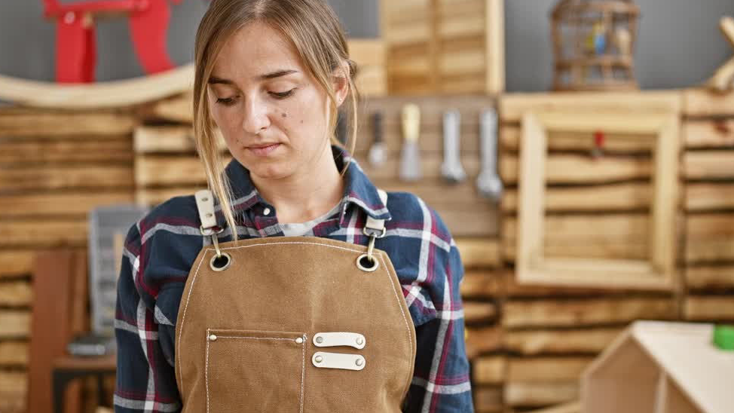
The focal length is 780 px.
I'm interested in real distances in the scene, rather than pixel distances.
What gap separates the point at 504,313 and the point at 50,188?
7.58 ft

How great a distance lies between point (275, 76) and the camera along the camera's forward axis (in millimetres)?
1276

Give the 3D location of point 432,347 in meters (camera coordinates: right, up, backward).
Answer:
(0.12, -0.25, -1.39)

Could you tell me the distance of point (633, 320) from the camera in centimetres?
371

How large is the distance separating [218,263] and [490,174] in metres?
2.50

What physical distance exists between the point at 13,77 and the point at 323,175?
336 cm

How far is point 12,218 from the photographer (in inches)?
156

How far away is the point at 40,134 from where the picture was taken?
3.92 m

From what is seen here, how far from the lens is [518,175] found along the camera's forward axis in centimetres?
373

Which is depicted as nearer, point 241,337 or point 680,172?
point 241,337

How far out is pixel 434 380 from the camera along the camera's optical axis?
1378 millimetres

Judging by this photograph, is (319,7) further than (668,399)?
No

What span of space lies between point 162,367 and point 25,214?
2.92 metres

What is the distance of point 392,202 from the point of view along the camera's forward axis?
4.72ft

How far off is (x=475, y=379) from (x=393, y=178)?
1041 mm

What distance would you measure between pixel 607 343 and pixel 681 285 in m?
0.45

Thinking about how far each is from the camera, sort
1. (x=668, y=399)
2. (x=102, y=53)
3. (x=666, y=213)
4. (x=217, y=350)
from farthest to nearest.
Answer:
(x=102, y=53) → (x=666, y=213) → (x=668, y=399) → (x=217, y=350)

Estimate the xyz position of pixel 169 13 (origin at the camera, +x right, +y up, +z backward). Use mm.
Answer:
(-1012, 991, -4106)

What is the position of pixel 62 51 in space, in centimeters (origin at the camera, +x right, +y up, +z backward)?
(-145, 74, -385)

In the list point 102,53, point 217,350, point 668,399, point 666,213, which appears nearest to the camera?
point 217,350

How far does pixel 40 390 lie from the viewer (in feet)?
12.4

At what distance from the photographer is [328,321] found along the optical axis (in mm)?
1311

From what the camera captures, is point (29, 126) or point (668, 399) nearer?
point (668, 399)
